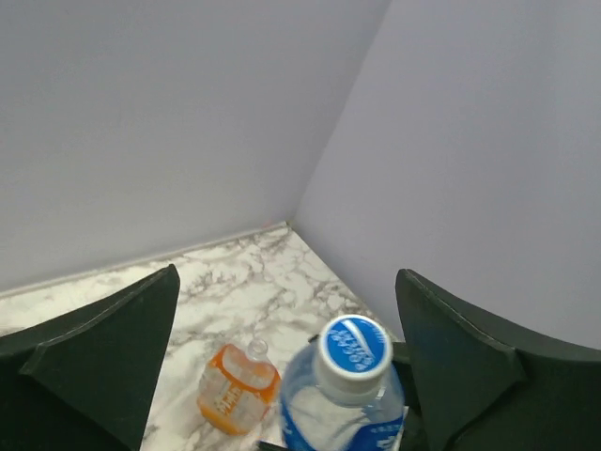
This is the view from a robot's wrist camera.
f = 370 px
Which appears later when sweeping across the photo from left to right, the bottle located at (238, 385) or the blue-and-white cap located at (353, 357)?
The blue-and-white cap
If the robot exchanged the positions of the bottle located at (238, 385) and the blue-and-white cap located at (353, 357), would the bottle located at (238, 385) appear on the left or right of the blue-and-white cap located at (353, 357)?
Right
